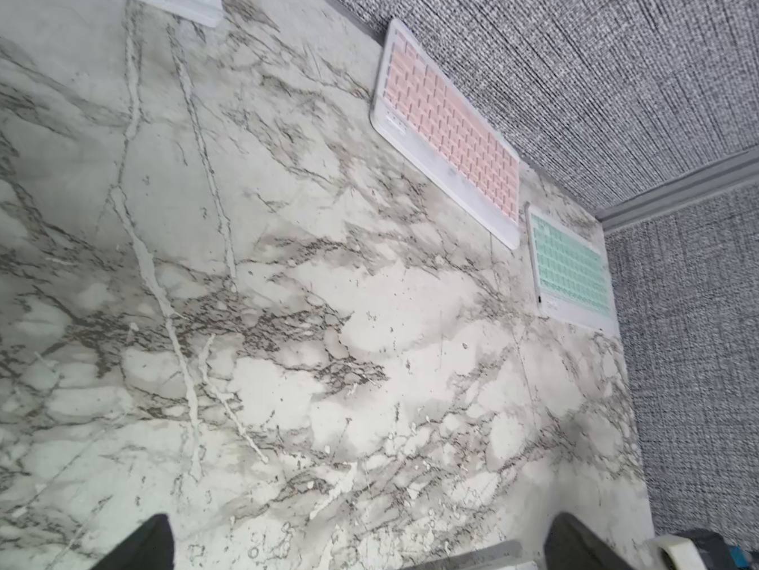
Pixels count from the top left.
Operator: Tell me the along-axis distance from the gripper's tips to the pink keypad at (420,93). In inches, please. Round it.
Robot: 16
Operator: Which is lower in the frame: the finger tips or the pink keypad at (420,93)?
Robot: the finger tips
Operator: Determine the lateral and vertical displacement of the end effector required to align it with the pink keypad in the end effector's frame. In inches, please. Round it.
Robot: right 3; up 4
